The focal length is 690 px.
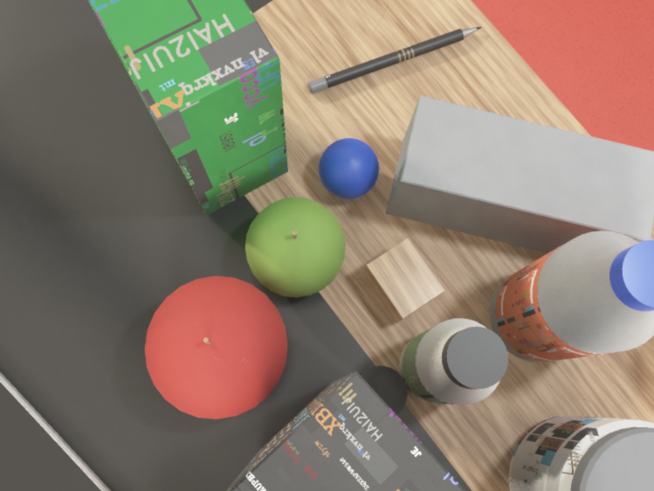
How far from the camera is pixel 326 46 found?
493mm

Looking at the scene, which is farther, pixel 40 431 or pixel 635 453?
pixel 40 431

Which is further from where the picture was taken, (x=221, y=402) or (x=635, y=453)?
(x=221, y=402)

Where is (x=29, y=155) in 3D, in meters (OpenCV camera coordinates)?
(-0.202, -0.061, 0.469)

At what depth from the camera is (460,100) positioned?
487 millimetres

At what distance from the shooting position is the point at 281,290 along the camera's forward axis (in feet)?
1.368

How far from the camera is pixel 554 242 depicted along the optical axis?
0.437 metres

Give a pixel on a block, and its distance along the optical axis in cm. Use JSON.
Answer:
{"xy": [402, 280], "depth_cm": 42.7}

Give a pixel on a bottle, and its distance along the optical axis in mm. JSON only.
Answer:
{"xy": [454, 363], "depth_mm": 334}

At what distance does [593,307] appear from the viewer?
326 mm

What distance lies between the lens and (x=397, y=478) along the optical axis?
0.213 meters

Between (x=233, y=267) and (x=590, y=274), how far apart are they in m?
0.228

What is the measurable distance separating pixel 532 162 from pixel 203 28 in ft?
0.662

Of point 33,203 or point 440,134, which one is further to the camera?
point 33,203

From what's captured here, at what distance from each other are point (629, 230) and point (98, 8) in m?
0.304

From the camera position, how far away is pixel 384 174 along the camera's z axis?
0.474 m

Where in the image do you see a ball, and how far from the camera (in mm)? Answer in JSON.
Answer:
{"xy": [348, 168], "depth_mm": 433}

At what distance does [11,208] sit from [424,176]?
0.902 feet

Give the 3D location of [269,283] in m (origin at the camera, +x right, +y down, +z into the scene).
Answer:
(-0.035, 0.023, 0.416)

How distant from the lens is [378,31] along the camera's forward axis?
0.497 metres
